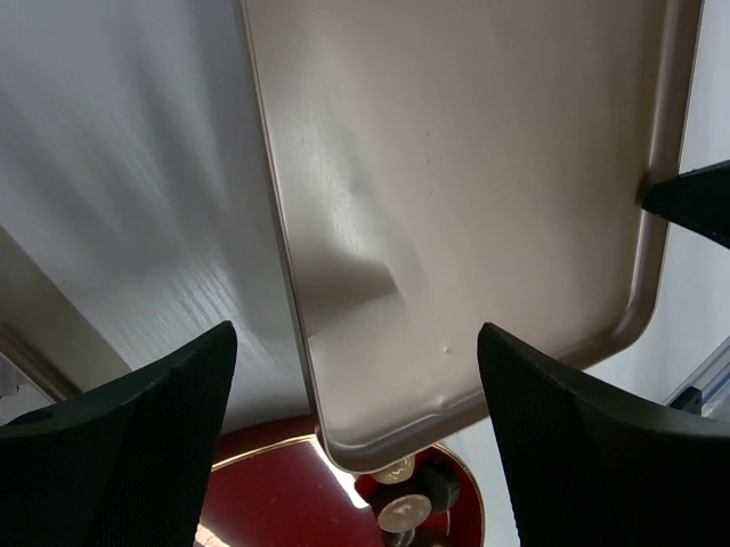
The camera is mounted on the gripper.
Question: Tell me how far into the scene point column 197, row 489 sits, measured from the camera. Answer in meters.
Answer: 0.113

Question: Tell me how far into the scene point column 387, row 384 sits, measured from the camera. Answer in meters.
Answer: 0.186

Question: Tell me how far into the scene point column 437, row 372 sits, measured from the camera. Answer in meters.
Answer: 0.195

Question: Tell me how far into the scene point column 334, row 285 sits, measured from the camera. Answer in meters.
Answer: 0.167

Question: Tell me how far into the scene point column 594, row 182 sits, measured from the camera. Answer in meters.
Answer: 0.199

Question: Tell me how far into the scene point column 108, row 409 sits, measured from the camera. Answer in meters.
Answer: 0.076

